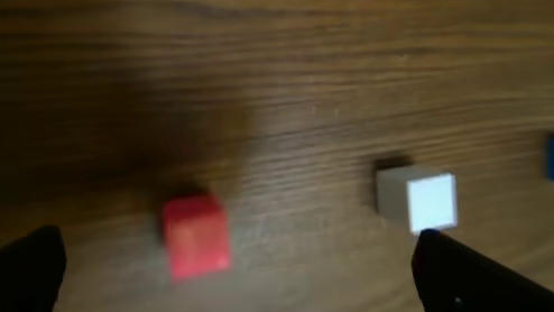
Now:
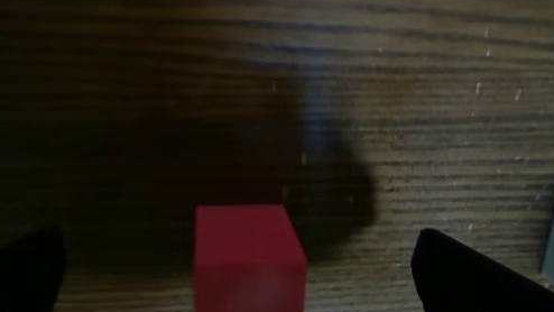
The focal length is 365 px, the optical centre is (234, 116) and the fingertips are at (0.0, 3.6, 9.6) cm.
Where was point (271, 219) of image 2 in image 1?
[205, 201]
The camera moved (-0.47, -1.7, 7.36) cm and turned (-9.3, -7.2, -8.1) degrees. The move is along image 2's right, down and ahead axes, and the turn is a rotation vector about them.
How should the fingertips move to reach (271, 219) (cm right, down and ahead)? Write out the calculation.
Match in image 1: (205, 201)
Lens distortion: small
Without the rotation = (205, 201) rotated by (9.3, 7.2, 8.1) degrees = (244, 139)
Parallax in y = 139 - 219 = -80 px
Pixels from centre = 139 - 116 = 23 px
Depth = (focal length · move down - pixels from centre · move ahead) / parallax = (365 · (-1.7) - 23 · 7.36) / (-80) = (-620.5 - 169.28) / (-80) = -789.78 / (-80) = 9.9 cm
Right of the camera = (x - centre x) · depth / focal length = (271 - 234) · 9.9 / 365 = 1.0 cm
Down from the camera = (y - centre y) · depth / focal length = (219 - 116) · 9.9 / 365 = 2.8 cm
From the fingertips = (right, down, depth) - fingertips = (1.0, 2.8, 9.9) - (0.0, 3.6, 9.6) = (1.0, -0.8, 0.3) cm
Between the fingers? maybe
